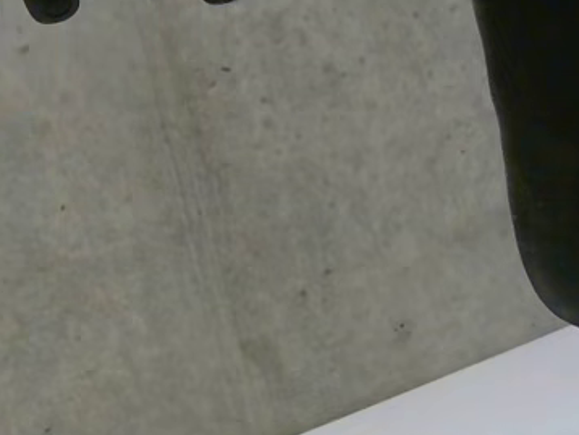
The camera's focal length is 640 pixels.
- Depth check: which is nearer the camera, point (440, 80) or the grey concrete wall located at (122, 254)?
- the grey concrete wall located at (122, 254)
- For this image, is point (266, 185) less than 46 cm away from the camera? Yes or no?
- no
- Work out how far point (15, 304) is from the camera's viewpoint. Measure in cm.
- ~63.2 cm
